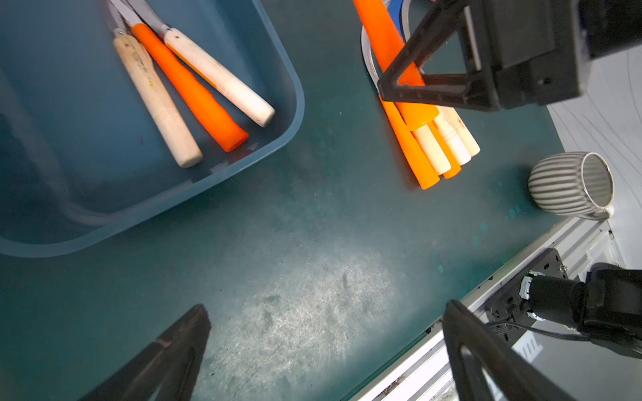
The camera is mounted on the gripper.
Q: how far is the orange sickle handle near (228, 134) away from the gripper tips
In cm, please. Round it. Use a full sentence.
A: From the fingertips, the distance to the orange sickle handle near (228, 134) comes to 21 cm.
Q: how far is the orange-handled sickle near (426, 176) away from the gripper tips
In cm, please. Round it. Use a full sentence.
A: From the fingertips, the distance to the orange-handled sickle near (426, 176) comes to 28 cm.
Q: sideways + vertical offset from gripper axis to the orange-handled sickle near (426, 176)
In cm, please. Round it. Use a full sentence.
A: The sideways and vertical offset from the gripper's axis to the orange-handled sickle near (426, 176) is 15 cm to the right and 3 cm down.
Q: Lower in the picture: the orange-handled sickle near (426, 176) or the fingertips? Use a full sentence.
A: In the picture, the fingertips appear lower than the orange-handled sickle near (426, 176).
